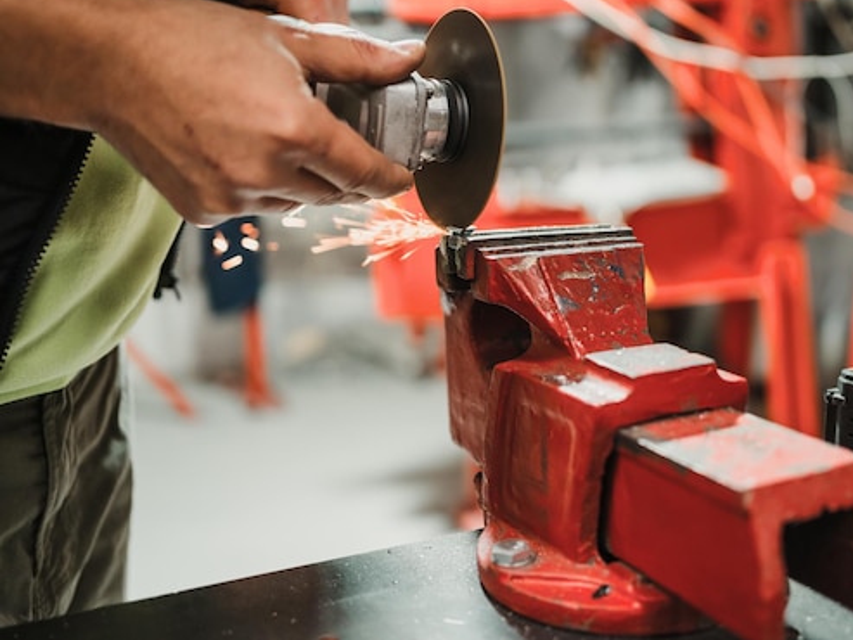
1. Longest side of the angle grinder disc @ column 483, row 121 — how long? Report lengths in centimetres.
approx. 12 cm
